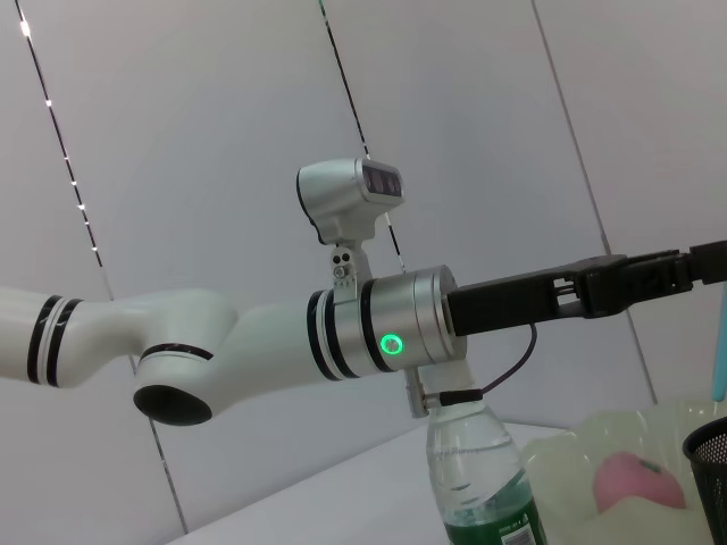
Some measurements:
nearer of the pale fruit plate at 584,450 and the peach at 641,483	the peach
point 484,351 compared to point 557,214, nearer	point 557,214
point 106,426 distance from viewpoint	872 millimeters
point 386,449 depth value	990 millimeters
